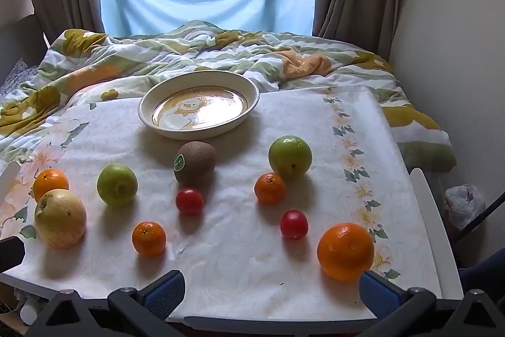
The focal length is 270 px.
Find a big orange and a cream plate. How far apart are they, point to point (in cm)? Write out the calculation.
Big orange: at (346, 246), depth ≈ 24.1 cm
Cream plate: at (195, 105), depth ≈ 42.8 cm
Difference across the image ≈ 28.4 cm
Depth difference = 42.8 − 24.1 = 18.7 cm
Total distance = √(difference across the image² + depth difference²) = √(28.4² + 18.7²) = 34.0 cm
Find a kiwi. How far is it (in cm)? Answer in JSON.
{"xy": [195, 158], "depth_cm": 30.5}
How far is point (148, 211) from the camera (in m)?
0.303
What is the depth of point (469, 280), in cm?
38.5
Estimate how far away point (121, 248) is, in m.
0.270
